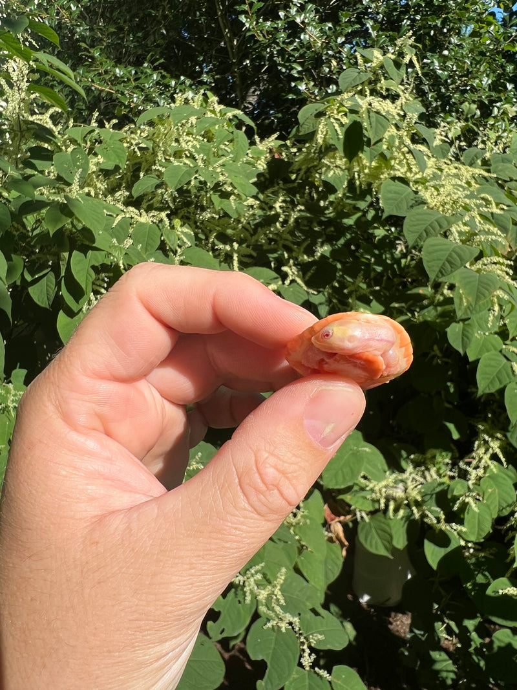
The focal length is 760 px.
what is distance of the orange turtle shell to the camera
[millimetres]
About 157 mm
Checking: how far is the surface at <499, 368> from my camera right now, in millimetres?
About 233 mm
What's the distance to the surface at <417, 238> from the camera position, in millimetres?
About 223 mm
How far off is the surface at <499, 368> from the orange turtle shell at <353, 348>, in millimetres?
About 94 mm
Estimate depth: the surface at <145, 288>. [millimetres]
About 192 mm
